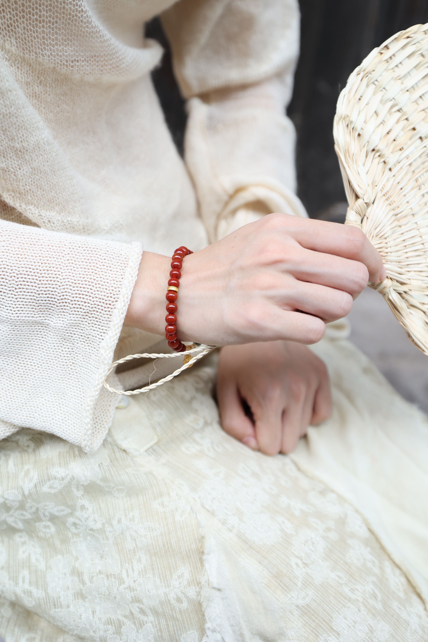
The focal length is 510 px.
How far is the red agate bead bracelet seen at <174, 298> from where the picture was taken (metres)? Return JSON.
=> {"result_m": 0.317}
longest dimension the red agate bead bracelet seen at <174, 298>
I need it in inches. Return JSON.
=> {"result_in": 2.5}
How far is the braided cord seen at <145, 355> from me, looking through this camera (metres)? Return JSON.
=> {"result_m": 0.328}
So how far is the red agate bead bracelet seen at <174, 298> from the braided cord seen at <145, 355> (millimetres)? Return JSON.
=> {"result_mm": 42}
